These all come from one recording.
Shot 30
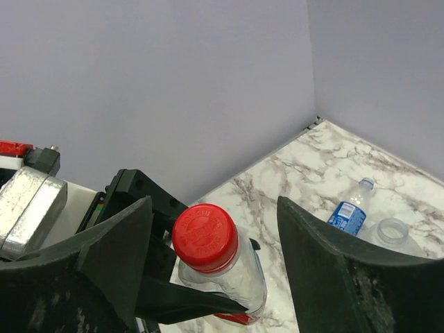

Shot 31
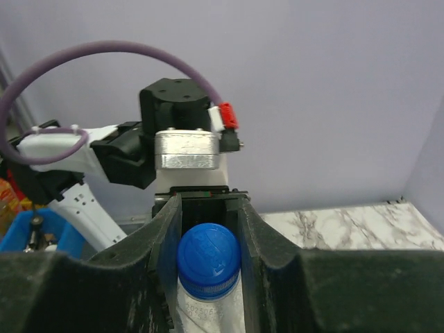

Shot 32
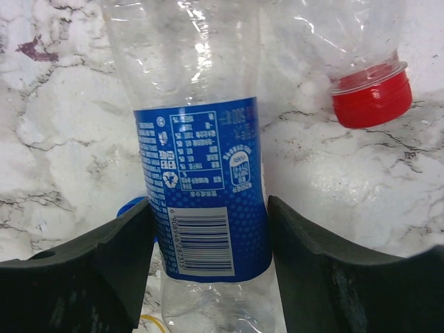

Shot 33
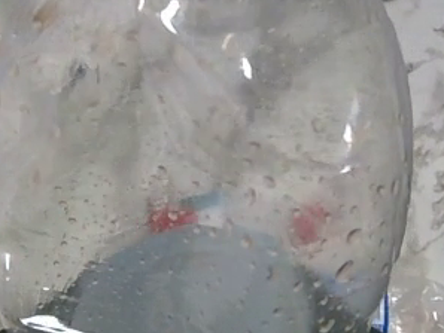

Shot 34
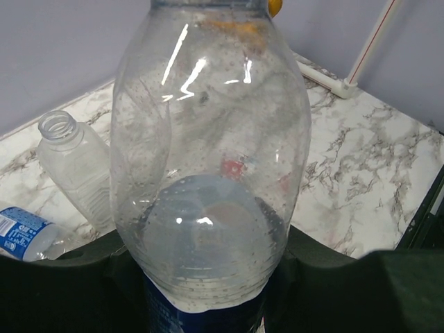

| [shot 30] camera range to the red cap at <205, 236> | 13.6 centimeters |
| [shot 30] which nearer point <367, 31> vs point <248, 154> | Point <367, 31> |
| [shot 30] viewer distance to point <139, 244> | 12.6 centimeters |
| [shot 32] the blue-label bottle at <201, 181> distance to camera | 11.1 centimeters |
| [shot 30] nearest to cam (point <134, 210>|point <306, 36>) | Point <134, 210> |
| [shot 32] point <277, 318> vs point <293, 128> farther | Point <277, 318> |
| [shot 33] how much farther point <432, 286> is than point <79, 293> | 42.9 centimeters |
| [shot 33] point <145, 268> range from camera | 6.4 centimeters |
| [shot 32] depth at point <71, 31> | 15.8 centimeters |
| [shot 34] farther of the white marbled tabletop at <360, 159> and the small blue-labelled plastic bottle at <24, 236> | The white marbled tabletop |
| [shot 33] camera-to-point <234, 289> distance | 6.2 centimeters |
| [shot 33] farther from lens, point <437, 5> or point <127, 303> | Point <437, 5> |
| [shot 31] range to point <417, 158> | 81.1 centimeters |
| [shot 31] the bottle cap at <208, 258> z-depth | 11.7 centimeters |
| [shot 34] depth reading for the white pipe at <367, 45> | 57.3 centimeters |
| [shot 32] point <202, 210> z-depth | 11.4 centimeters |
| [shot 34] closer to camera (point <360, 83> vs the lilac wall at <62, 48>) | The lilac wall at <62, 48> |
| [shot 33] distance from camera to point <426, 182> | 55.5 centimeters |
